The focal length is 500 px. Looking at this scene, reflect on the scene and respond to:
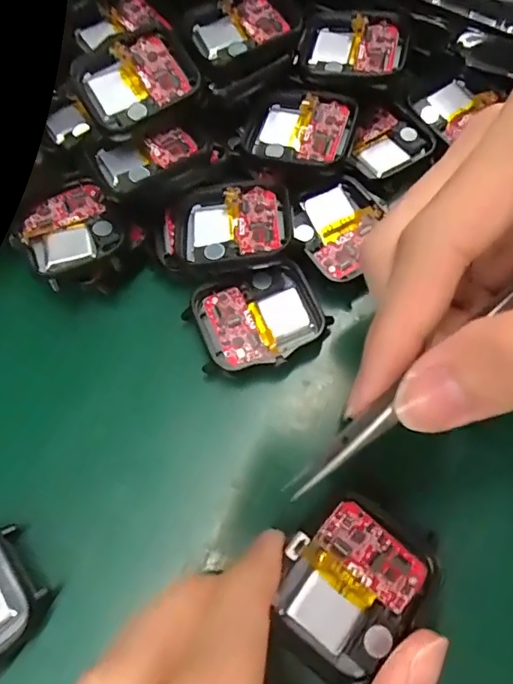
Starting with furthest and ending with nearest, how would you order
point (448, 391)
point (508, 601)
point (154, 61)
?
point (154, 61)
point (508, 601)
point (448, 391)

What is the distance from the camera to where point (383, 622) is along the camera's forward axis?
0.433 feet

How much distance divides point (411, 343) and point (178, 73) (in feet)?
0.450

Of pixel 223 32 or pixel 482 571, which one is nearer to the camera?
pixel 482 571

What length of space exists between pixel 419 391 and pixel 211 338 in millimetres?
80

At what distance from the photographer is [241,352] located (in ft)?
0.577

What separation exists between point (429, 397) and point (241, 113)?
15.2cm

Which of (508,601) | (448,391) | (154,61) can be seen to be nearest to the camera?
(448,391)

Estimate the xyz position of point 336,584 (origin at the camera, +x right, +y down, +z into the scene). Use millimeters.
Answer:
(21, 65, 135)

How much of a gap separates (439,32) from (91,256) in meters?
0.174

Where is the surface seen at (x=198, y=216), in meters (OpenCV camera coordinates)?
(-0.022, -0.048, 0.191)

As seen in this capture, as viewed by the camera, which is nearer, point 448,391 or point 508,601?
point 448,391

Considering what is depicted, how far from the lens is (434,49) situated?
0.721ft

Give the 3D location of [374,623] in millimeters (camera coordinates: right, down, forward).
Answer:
(31, 74, 132)

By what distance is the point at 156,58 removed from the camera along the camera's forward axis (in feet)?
0.627

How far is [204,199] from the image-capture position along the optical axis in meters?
0.195

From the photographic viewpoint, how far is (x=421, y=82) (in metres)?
0.228

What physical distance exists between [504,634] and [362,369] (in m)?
0.104

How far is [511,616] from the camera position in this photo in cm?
16.4

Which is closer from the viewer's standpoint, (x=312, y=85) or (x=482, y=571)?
(x=482, y=571)

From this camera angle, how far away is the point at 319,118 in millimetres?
201

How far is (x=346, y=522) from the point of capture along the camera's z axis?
0.453 feet

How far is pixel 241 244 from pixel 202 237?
0.051 ft
